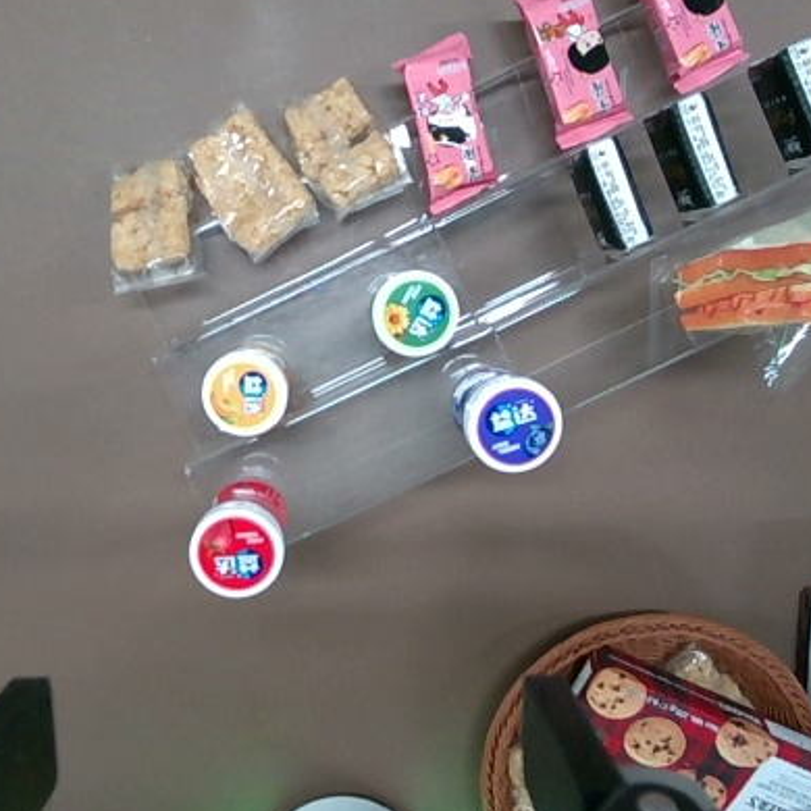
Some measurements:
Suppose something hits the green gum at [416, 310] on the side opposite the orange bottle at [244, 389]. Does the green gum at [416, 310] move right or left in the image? left
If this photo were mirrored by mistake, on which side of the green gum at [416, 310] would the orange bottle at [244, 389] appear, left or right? right
